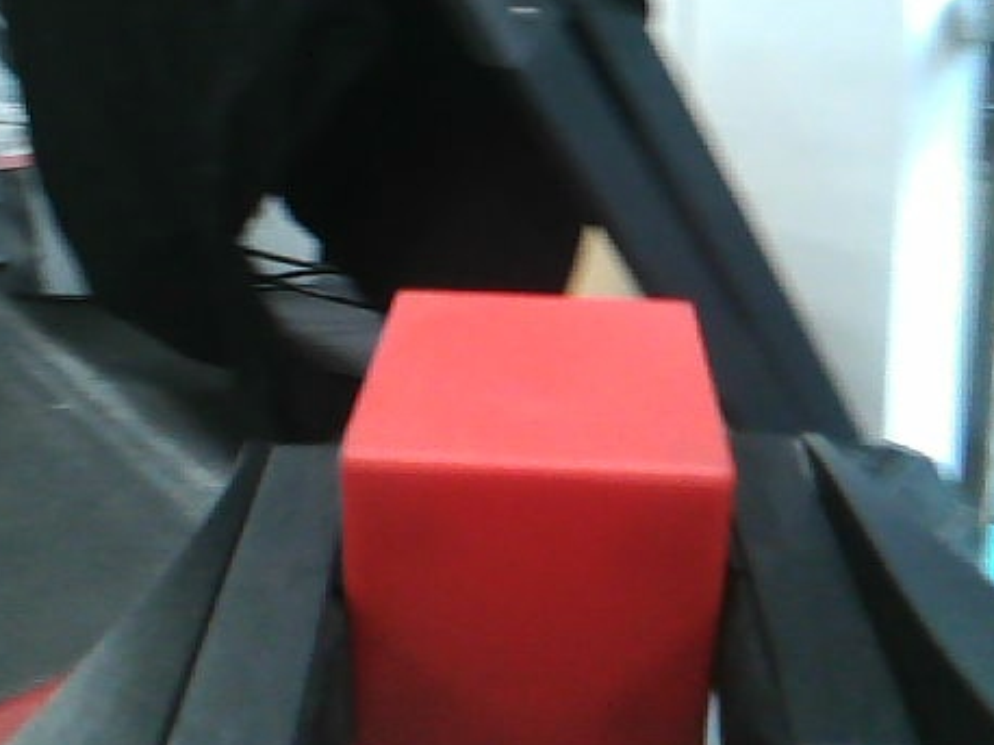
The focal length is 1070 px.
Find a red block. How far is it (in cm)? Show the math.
Location: (537, 465)
Edge pixels: (343, 522), (727, 535)
Apparent span = sqrt((727 - 343)^2 + (535 - 522)^2) = 384 px
True span: about 3.2 cm
Distance = focal length * true span / apparent span = 1070 * 3.2 / 384 = 8.9 cm
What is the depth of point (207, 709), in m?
0.075
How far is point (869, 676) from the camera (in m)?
0.083
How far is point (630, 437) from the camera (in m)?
0.087
